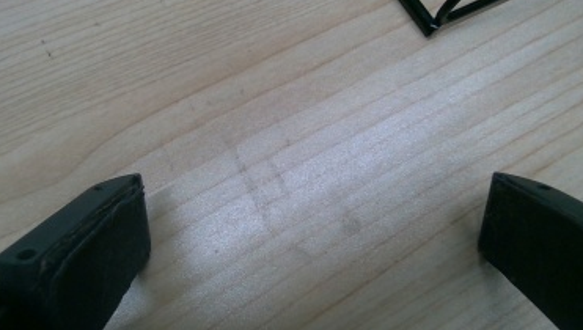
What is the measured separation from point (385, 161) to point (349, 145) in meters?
0.012

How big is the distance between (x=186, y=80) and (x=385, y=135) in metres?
0.069

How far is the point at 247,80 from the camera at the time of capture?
11.5 cm

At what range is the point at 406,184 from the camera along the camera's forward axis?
0.106 meters

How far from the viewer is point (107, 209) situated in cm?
6.9

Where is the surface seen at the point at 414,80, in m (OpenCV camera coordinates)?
(0.041, -0.028, 0.116)

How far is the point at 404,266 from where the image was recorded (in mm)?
99

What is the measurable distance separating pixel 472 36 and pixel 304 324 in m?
0.111

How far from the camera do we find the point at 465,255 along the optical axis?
10.0 centimetres

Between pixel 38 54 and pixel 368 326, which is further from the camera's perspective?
pixel 38 54

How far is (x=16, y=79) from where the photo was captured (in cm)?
11.3

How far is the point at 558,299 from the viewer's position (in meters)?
0.067

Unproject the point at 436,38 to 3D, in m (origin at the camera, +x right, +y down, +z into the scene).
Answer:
(0.051, -0.044, 0.121)

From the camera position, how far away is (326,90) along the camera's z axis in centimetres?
11.4

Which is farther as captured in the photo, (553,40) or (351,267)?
(553,40)

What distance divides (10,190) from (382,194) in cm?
11.5

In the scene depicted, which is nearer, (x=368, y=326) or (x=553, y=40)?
(x=368, y=326)

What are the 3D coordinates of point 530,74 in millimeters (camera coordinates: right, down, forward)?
(81, -31, 118)

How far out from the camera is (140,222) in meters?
0.081
